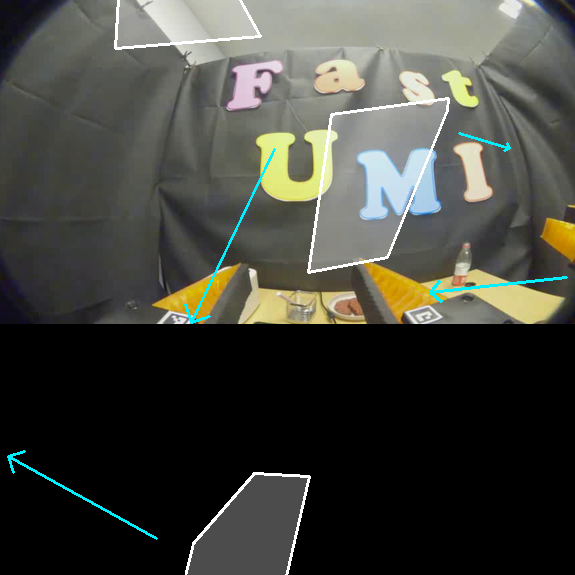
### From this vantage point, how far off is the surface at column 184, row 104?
approximately 109.6 cm

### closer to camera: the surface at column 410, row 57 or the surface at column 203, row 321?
the surface at column 203, row 321

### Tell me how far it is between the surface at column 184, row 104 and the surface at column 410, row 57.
approximately 141.6 cm

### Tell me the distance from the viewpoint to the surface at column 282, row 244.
approximately 83.3 cm

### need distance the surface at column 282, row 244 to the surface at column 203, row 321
approximately 82.8 cm

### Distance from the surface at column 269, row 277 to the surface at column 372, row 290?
approximately 86.7 cm

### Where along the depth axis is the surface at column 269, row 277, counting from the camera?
approximately 79.7 cm

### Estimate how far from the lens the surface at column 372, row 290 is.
approximately 9.2 cm

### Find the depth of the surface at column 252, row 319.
approximately 52.1 cm

